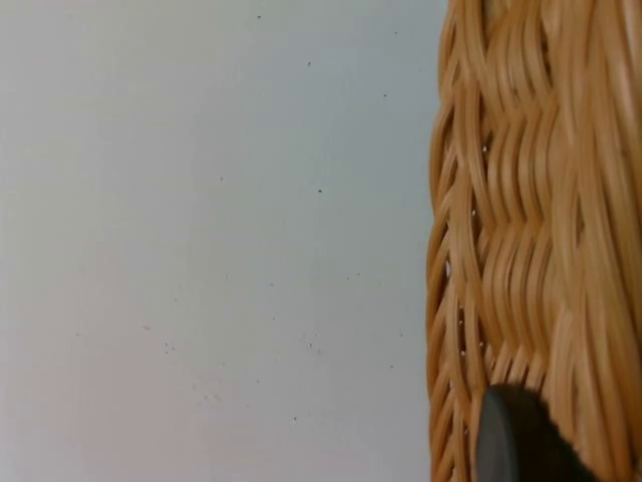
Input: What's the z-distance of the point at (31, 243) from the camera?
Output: About 263 millimeters
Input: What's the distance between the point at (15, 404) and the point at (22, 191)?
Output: About 89 millimeters
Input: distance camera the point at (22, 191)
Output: About 263 millimeters
